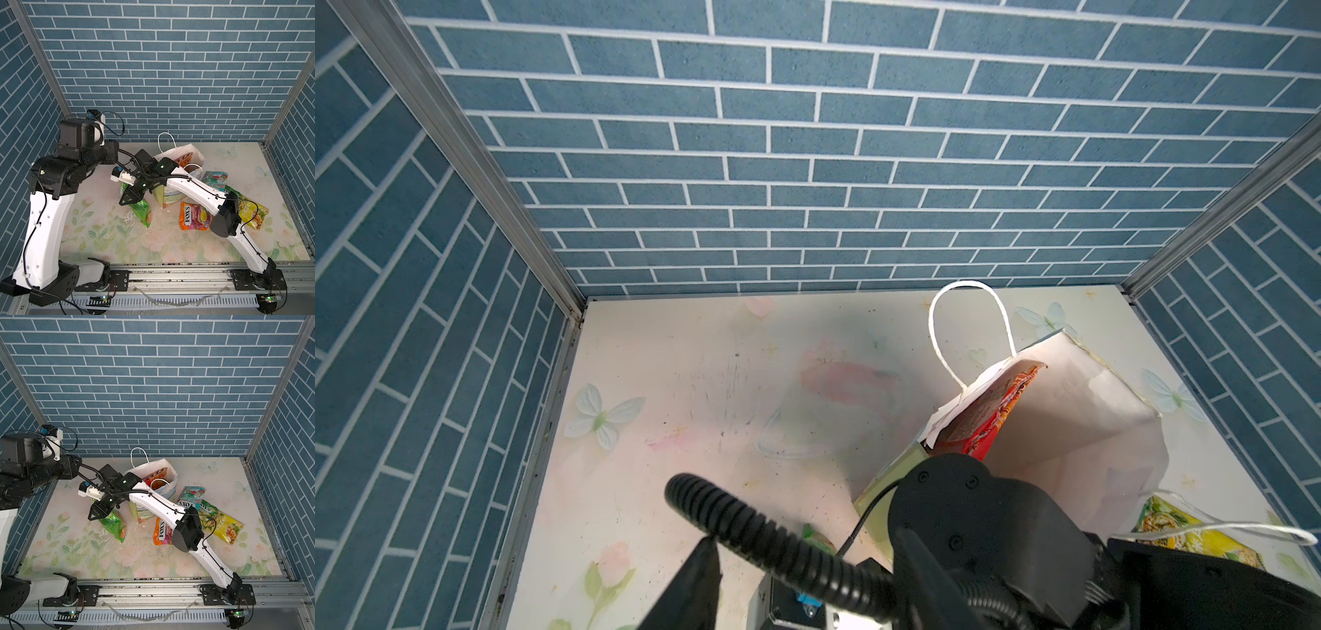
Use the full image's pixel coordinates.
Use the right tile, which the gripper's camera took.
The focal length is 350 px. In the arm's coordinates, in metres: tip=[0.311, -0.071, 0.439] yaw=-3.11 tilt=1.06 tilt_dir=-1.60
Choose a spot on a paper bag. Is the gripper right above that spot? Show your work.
Paper bag: pixel (1077, 420)
Where the gripper would land: (807, 537)
Gap right in the image ≈ 0.326 m
Gap up in the image ≈ 0.136 m
Image right, in the arm's axes = (cos(yaw), sin(yaw)) = (cos(-3.11), sin(-3.11)) = (-1.000, -0.032)
Image up, in the arm's axes = (-sin(yaw), cos(yaw)) = (0.032, -1.000)
Move = gap right * image right + gap up * image up = 0.326 * (-1.000, -0.032) + 0.136 * (0.032, -1.000) = (-0.322, -0.146) m
Target = tip + move = (0.311, -0.071) + (-0.322, -0.146) = (-0.011, -0.217) m
Length of the move = sqrt((-0.322)^2 + (-0.146)^2) = 0.354 m
Lined up (within 0.02 m)? 0.354 >= 0.02, so no
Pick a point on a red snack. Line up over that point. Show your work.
Red snack: pixel (995, 415)
Where the gripper would land: (807, 537)
Gap right in the image ≈ 0.222 m
Gap up in the image ≈ 0.132 m
Image right, in the arm's axes = (cos(yaw), sin(yaw)) = (cos(-3.11), sin(-3.11)) = (-1.000, -0.032)
Image up, in the arm's axes = (-sin(yaw), cos(yaw)) = (0.032, -1.000)
Move = gap right * image right + gap up * image up = 0.222 * (-1.000, -0.032) + 0.132 * (0.032, -1.000) = (-0.218, -0.139) m
Target = tip + move = (0.311, -0.071) + (-0.218, -0.139) = (0.093, -0.210) m
Length of the move = sqrt((-0.218)^2 + (-0.139)^2) = 0.259 m
Lined up already (within 0.02 m)? 0.259 >= 0.02, so no
